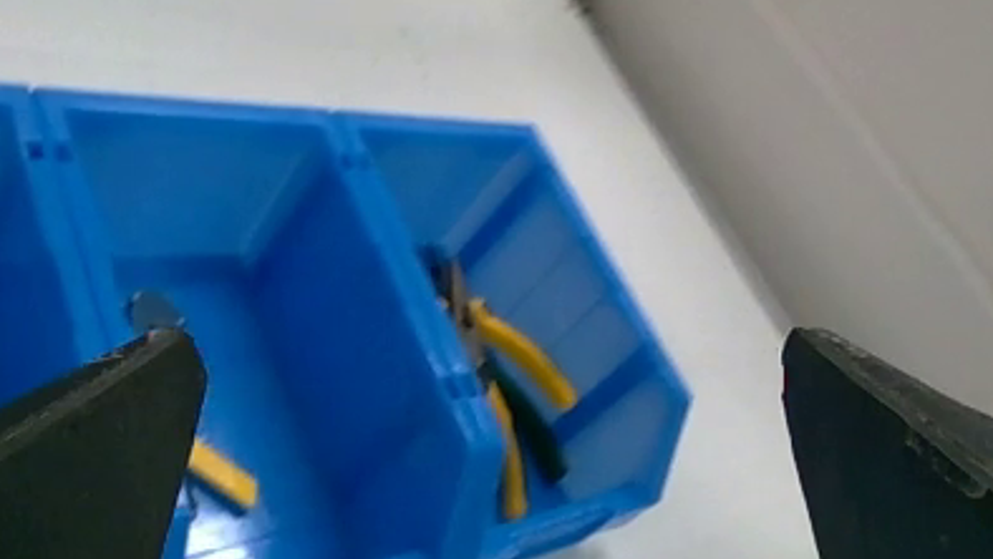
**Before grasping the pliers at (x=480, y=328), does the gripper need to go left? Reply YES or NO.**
YES

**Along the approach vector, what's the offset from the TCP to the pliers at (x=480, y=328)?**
9.9 in

